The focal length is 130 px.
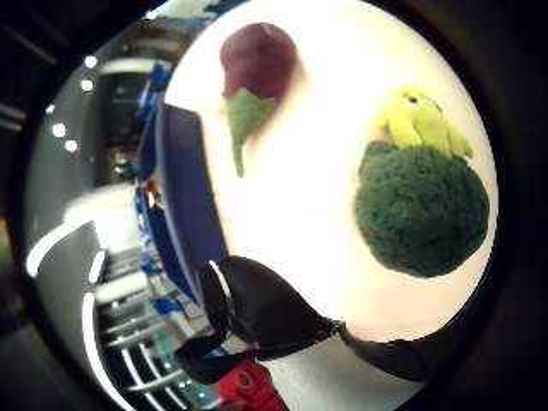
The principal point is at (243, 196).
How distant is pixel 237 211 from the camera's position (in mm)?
208

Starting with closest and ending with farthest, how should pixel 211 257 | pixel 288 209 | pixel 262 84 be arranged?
pixel 262 84
pixel 288 209
pixel 211 257

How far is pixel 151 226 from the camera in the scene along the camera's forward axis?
0.32m

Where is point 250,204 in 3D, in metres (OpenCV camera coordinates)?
(0.010, 0.011, 0.189)

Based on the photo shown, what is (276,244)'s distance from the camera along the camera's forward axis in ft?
0.56

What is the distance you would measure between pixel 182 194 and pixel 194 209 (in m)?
0.03

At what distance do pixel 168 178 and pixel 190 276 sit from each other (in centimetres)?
14.7

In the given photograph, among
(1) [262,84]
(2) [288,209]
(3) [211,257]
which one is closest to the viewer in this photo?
(1) [262,84]

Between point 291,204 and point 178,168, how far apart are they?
17.4cm

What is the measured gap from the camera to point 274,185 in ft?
0.53

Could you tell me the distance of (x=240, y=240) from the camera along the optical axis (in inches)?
8.40

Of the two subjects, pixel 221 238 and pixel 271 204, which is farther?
pixel 221 238

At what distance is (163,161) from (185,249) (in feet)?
0.43

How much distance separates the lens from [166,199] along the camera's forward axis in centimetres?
17.0

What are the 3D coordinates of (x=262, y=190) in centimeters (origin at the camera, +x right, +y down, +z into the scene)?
(2.5, -0.8, 17.3)

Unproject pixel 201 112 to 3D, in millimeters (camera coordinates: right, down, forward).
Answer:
(-86, -172, 233)

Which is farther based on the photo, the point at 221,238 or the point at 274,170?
the point at 221,238

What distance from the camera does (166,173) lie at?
6.82 inches

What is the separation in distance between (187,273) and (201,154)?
19.9 cm

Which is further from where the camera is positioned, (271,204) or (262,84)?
(271,204)

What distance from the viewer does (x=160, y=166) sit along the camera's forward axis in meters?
0.17

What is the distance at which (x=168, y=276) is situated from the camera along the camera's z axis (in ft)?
0.97

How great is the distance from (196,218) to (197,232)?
0.02 meters
